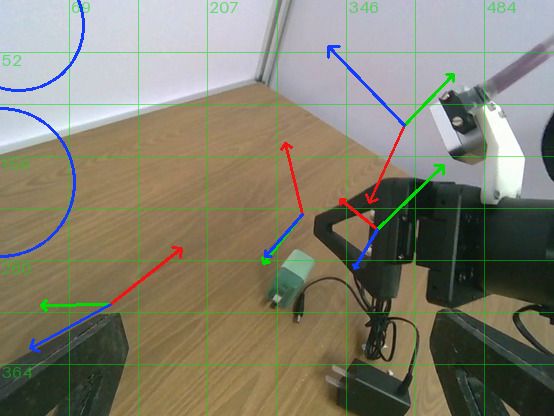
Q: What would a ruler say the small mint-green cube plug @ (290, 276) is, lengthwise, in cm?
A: The length of the small mint-green cube plug @ (290, 276) is about 5.8 cm.
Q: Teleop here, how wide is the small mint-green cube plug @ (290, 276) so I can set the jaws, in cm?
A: In reality, the small mint-green cube plug @ (290, 276) is 2.7 cm wide.
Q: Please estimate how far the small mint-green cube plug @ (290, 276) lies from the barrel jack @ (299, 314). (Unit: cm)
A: distance from the small mint-green cube plug @ (290, 276) to the barrel jack @ (299, 314) is roughly 4.4 cm
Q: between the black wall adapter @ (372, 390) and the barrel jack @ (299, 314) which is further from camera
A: Depth comparison of the black wall adapter @ (372, 390) and the barrel jack @ (299, 314): the farther is the barrel jack.
